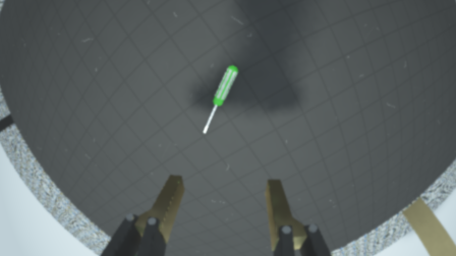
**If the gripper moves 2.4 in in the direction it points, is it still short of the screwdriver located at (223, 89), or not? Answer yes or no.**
Yes.

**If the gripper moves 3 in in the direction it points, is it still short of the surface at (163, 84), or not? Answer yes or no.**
Yes.

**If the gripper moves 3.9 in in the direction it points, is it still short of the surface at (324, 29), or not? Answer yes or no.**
Yes.

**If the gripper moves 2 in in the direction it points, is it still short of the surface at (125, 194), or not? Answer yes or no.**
Yes.

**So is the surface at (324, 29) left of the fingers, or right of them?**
Right.

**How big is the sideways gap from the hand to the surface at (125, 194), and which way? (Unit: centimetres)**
Left: 22.1 cm.

